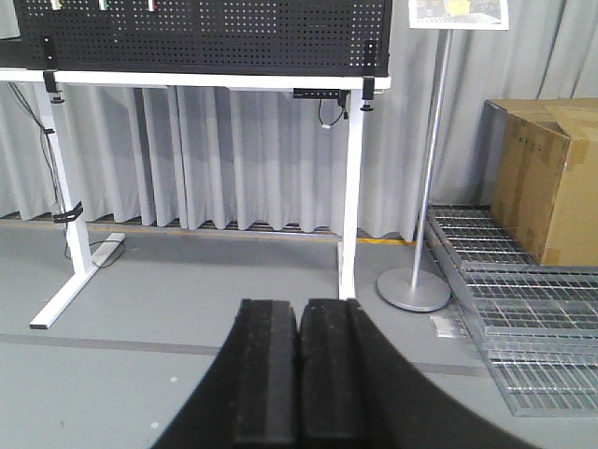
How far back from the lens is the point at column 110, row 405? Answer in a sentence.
From where the picture was taken, the point at column 110, row 405 is about 127.4 cm away.
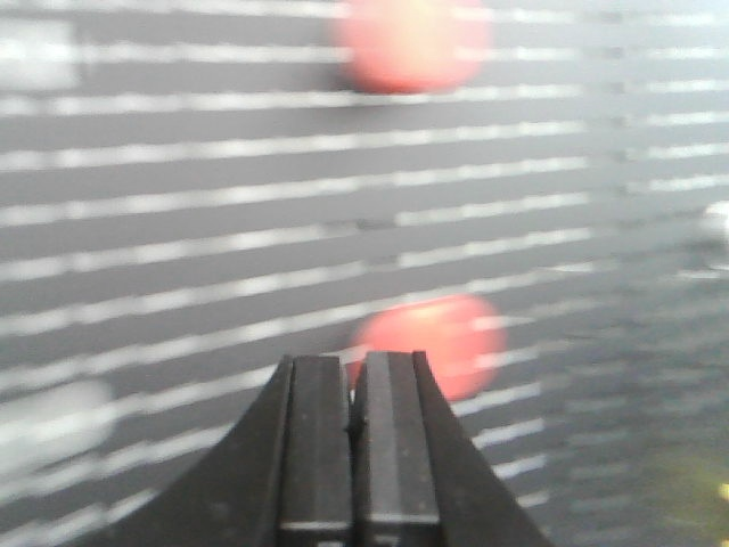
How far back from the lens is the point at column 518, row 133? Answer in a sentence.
From where the picture was taken, the point at column 518, row 133 is about 24.0 cm away.
